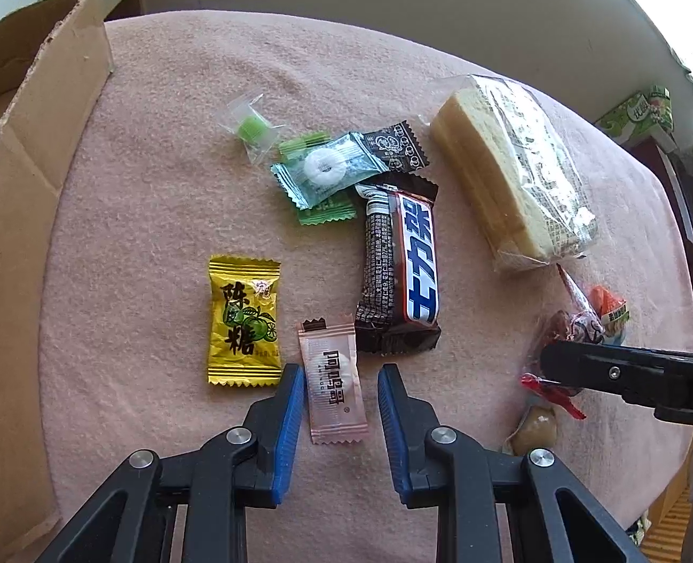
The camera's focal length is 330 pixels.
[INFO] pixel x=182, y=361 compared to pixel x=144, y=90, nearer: Pixel x=182, y=361.
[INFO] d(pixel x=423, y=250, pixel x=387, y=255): 16 mm.
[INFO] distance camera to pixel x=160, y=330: 114 mm.
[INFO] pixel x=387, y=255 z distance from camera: 128 mm.
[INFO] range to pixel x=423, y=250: 133 mm.
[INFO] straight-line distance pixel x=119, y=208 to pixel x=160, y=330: 58 mm.
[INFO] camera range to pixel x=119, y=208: 119 mm.
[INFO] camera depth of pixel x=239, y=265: 119 mm.
